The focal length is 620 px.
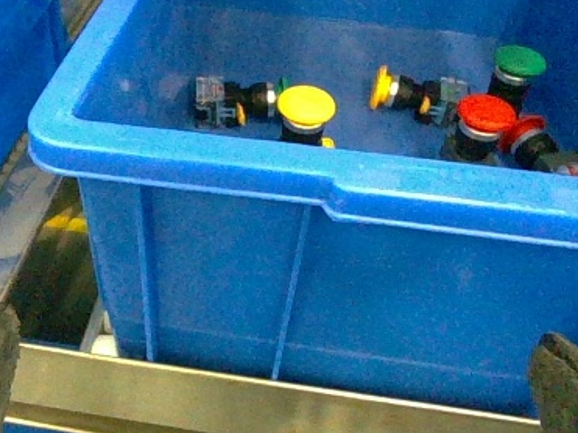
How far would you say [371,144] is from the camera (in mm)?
512

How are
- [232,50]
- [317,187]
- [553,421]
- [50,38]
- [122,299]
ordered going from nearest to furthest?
[553,421] < [317,187] < [122,299] < [50,38] < [232,50]

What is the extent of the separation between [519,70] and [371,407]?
31.6 cm

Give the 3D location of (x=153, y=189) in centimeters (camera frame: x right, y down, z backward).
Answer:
(-5.2, -1.1, -23.5)

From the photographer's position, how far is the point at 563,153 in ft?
1.557

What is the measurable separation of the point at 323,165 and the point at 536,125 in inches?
13.68

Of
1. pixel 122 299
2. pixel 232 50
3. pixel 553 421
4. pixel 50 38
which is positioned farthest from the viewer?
pixel 232 50

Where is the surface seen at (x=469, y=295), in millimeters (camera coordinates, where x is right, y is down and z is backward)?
(73, 32, -265)

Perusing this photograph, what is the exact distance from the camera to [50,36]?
1.544ft

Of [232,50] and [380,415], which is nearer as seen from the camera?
[380,415]

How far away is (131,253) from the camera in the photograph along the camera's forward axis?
264mm

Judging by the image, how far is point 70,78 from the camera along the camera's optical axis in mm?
246

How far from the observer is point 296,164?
0.713 feet

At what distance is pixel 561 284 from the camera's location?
25.5cm

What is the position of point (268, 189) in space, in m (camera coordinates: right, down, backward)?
(-0.007, -0.010, -0.220)

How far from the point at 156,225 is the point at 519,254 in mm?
141

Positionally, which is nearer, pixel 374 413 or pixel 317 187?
pixel 317 187

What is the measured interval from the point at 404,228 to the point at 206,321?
0.368ft

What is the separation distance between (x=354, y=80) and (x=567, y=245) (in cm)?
39.3

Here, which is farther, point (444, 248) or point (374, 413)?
point (374, 413)

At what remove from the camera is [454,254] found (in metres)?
0.248

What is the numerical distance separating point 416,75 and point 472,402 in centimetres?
35.7

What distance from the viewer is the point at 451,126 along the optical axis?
1.797 feet
